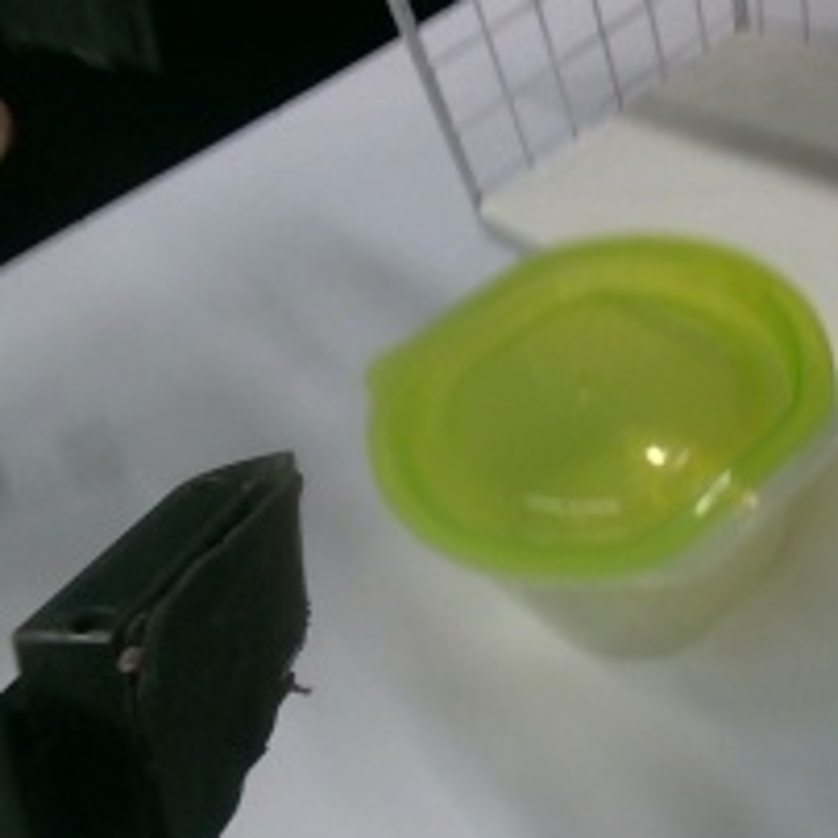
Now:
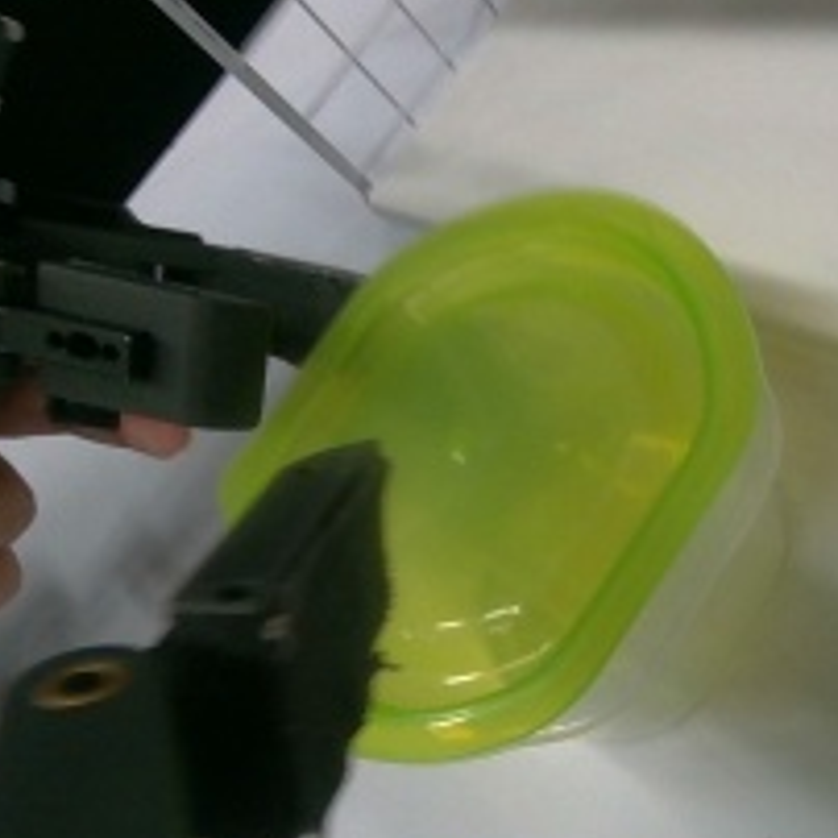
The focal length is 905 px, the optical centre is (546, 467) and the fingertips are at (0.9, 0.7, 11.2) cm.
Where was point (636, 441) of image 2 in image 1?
[716, 428]
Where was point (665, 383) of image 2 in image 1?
[757, 395]
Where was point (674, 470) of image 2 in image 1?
[739, 454]
